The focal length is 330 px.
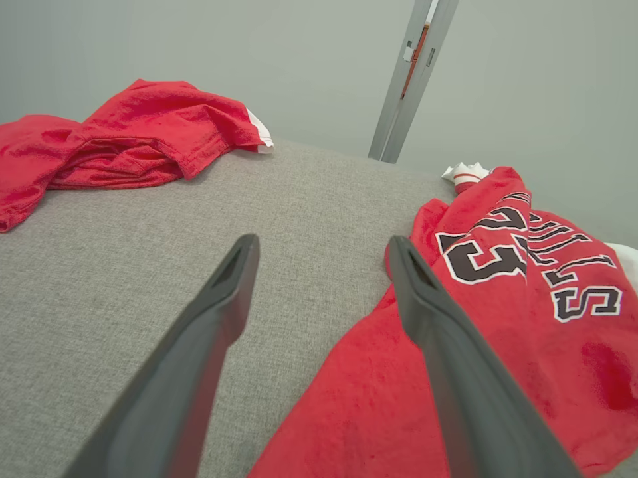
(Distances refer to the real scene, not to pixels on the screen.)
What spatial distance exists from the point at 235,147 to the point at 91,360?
0.895 ft

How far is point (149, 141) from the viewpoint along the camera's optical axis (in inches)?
11.26

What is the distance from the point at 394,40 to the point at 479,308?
0.628 m

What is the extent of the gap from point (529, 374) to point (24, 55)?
1046mm

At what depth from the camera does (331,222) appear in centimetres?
30.2

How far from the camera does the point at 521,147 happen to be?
0.763m

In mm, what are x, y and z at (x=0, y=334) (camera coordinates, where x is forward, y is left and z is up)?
(170, 176, -53)

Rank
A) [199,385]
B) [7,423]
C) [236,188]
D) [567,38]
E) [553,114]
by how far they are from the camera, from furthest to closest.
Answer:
1. [553,114]
2. [567,38]
3. [236,188]
4. [7,423]
5. [199,385]

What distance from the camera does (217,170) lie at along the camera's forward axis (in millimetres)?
339

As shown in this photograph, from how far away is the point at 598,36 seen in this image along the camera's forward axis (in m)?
0.615

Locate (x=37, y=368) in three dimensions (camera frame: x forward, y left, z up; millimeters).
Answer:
(163, 147, -68)

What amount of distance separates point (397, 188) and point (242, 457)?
1.026 feet

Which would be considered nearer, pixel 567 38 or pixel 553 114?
pixel 567 38

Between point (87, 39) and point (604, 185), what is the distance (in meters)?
1.275

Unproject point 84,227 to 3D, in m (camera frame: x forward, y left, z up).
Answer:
(0.240, 0.178, 0.009)

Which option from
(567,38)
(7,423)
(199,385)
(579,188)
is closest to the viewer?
(199,385)

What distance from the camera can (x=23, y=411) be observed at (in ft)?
0.488

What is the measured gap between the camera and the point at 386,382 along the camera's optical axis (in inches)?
6.89

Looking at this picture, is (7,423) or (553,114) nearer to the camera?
(7,423)

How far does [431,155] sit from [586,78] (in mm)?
348

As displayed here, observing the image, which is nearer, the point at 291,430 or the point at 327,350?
the point at 291,430

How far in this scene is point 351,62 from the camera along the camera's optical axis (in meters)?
0.672

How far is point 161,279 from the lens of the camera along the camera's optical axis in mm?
218
